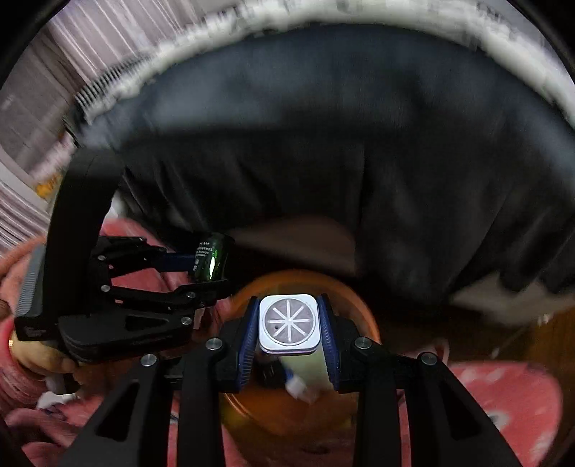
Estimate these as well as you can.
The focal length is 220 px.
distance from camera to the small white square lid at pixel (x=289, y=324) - 103 mm
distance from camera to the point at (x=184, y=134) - 170 mm
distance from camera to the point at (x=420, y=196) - 129 mm
